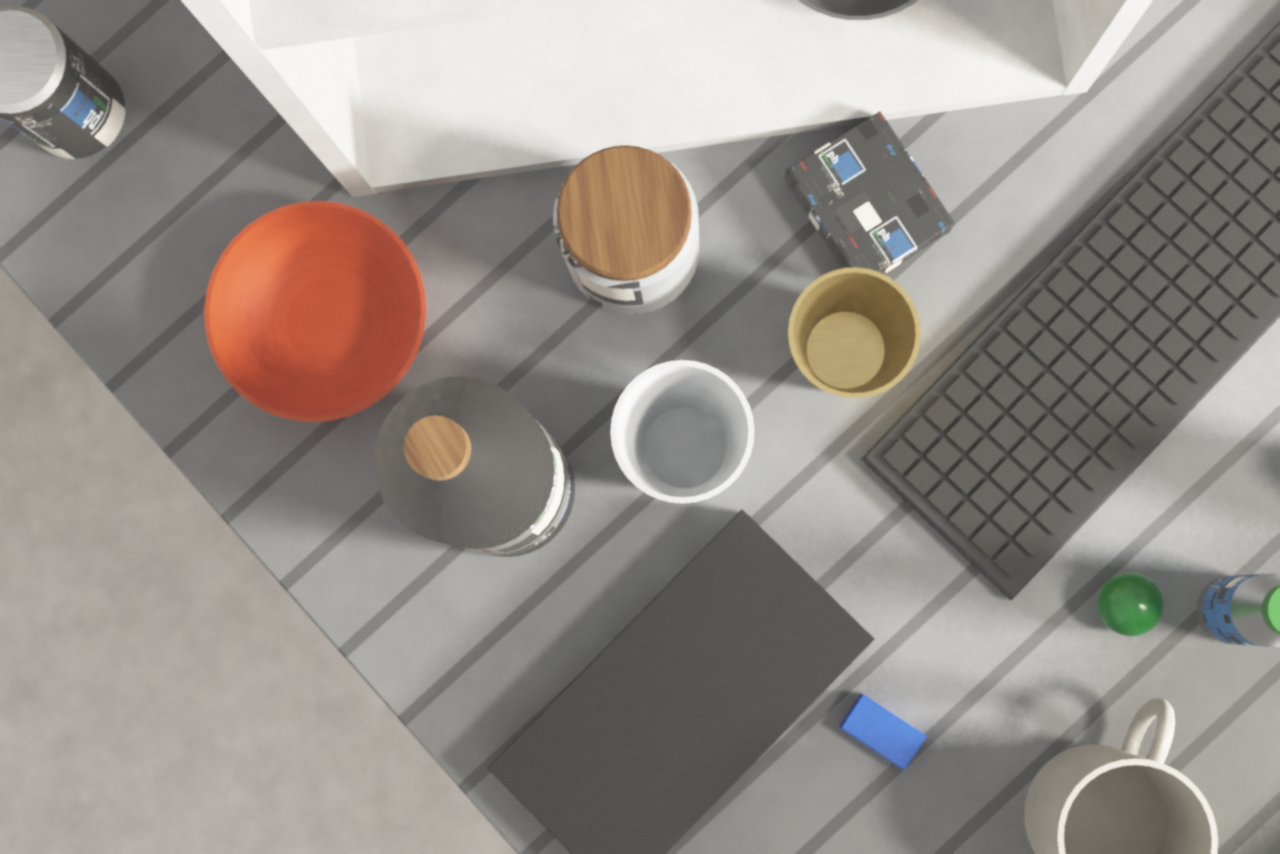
Q1. From this vantage point, how far off is the spot at 961,534 (centimeters)?
A1. ~115.9 cm

Q2. Estimate the real-world distance between the keyboard at pixel 1104,341 and the can at pixel 55,87. In centimeters, please.
A2. ~66.7 cm

Q3. How far apart are the mug at pixel 1119,798 and the spot at 1037,613 in real space, point to point (centimeters)?
A3. ~12.5 cm

Q4. Find the distance between the spot at 1269,6 and the camera. In centimeters, please.
A4. ~119.9 cm

Q5. what is distance between the spot at 1154,375 and the box at pixel 682,699
In centimeters, please.
A5. ~36.2 cm

Q6. What's the camera's distance to the can at pixel 55,87 (centimeters)?
A6. ~110.3 cm

